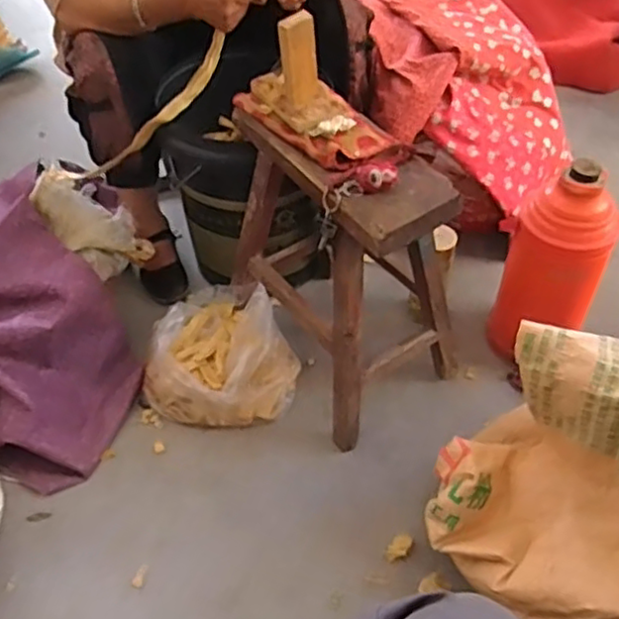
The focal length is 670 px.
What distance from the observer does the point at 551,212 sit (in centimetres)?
99.2

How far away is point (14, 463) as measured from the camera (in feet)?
3.542

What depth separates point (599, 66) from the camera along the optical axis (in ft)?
5.888

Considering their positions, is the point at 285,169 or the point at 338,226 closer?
the point at 338,226

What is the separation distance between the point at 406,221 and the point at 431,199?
47 mm

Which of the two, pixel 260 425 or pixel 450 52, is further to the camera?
pixel 450 52

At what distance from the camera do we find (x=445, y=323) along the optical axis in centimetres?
108.8

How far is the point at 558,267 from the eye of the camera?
108.2 centimetres

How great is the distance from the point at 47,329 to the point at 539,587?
2.668 ft

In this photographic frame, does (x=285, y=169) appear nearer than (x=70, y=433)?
Yes

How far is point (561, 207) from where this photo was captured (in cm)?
98.3

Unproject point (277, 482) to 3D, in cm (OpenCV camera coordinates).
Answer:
(-5.0, 27.4, 105.4)

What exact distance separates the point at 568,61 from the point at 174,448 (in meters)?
1.457

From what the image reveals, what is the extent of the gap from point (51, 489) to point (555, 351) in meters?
0.787

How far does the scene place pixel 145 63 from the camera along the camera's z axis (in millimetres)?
1092

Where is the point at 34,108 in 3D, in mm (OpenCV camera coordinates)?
(-755, -552, 1867)

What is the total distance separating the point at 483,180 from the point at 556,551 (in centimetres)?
70.8

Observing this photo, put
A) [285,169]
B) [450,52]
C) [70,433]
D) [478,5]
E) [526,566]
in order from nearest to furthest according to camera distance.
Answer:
[526,566], [285,169], [70,433], [450,52], [478,5]

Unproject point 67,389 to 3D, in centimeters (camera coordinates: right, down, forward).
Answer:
(-39.4, 13.1, 110.3)

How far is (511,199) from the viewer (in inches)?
49.70

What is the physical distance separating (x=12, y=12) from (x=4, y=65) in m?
0.519

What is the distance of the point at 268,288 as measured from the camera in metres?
1.147

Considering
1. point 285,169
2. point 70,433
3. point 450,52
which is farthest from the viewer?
point 450,52
